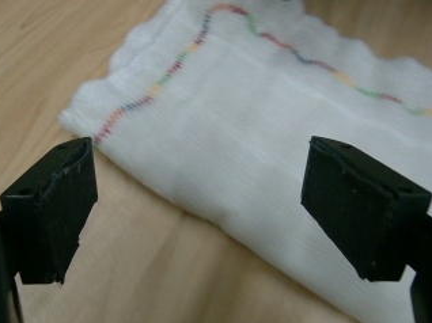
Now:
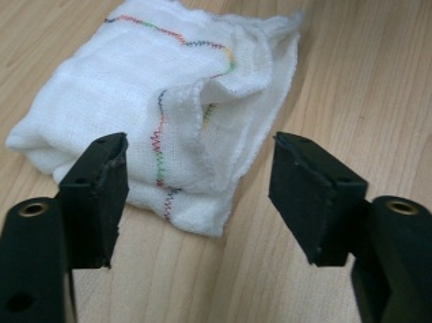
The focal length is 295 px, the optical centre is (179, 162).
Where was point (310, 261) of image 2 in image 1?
on the gripper
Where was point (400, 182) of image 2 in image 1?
out of view
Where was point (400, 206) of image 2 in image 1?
on the gripper
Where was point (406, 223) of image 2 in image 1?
on the gripper
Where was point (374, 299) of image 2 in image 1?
on the gripper
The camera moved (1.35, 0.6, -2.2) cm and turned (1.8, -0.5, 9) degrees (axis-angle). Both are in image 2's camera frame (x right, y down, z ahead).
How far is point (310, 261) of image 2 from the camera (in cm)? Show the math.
In image 1: it moves with the camera, so can't triangulate
Estimated depth ~ 8.4 cm
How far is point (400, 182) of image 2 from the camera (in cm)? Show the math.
In image 1: out of view, so can't triangulate
Estimated depth ~ 15.0 cm
